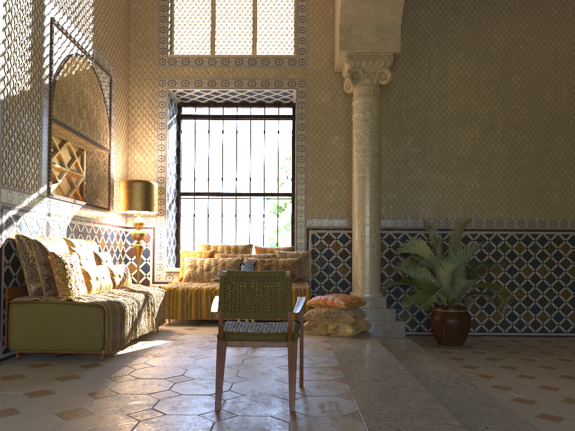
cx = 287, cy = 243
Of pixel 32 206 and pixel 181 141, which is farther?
pixel 181 141

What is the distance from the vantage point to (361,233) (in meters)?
9.87

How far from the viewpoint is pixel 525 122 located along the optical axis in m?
10.8

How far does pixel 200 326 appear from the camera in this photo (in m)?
9.27

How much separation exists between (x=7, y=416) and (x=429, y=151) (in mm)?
9259

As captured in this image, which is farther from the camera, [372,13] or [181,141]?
[181,141]

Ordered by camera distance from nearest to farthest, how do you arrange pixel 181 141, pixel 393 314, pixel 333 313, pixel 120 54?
pixel 333 313, pixel 393 314, pixel 120 54, pixel 181 141

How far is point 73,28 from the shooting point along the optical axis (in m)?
8.12

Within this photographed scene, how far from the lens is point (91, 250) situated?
25.4ft

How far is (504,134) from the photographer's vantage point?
1080 centimetres

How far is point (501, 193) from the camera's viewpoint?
1076 centimetres

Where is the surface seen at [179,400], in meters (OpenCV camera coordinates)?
(-0.99, 1.45, 4.55)

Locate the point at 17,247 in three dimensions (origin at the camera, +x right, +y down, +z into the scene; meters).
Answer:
(-3.51, 0.06, 6.45)

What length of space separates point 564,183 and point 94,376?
1007 centimetres

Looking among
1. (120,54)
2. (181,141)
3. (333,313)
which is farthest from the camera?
(181,141)

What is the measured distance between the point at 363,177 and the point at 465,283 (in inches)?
112

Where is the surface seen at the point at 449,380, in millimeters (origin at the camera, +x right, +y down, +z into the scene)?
(2001, 1692, 6140)

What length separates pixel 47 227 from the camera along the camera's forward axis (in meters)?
7.31

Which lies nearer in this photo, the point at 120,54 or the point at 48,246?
the point at 48,246

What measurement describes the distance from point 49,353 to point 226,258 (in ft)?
13.7

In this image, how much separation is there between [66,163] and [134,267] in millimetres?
2965

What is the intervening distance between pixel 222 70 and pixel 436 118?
478 centimetres

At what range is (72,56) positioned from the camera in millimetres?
8053
